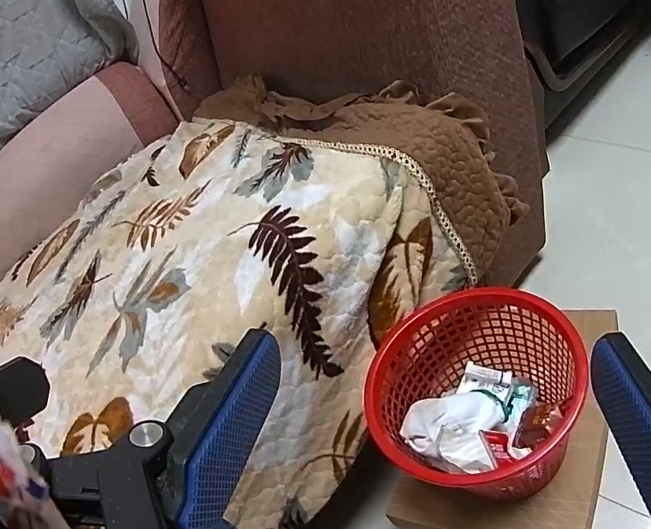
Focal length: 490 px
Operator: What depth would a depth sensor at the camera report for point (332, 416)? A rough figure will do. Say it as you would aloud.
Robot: Five hundred twelve millimetres
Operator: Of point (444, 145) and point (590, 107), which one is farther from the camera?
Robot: Point (590, 107)
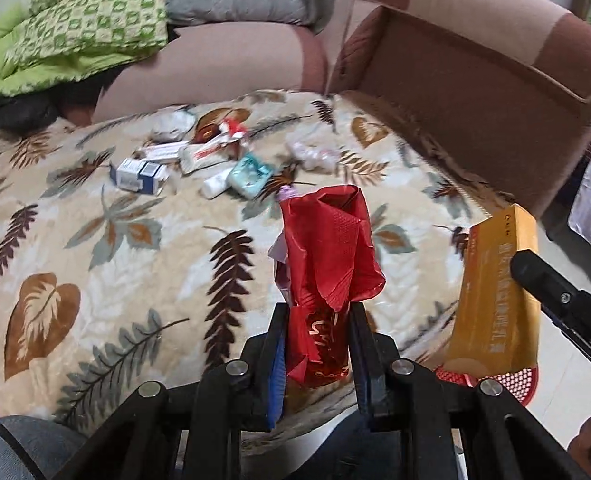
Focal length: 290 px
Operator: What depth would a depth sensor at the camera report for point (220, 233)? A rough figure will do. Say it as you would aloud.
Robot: Three hundred eighty-eight millimetres
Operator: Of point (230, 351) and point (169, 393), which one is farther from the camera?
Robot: Point (230, 351)
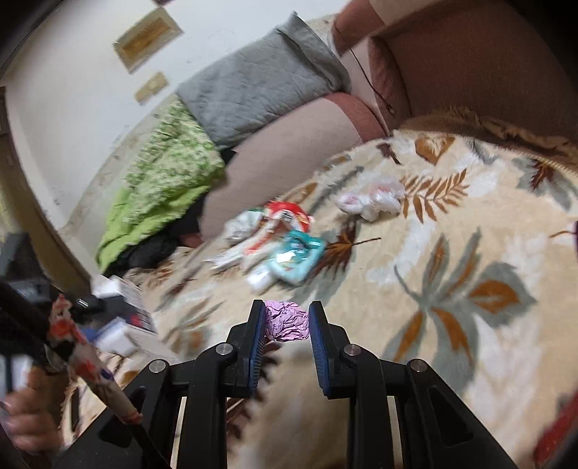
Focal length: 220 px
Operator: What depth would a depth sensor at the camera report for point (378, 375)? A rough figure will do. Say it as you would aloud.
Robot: Sixty-three millimetres
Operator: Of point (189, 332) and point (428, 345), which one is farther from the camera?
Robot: Point (189, 332)
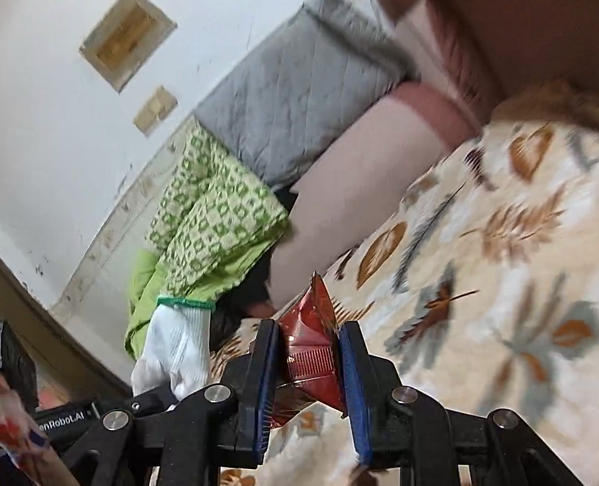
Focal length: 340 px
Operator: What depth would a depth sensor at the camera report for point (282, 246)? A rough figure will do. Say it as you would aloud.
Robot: Eight hundred sixty-three millimetres
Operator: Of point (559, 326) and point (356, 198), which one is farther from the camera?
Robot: Point (356, 198)
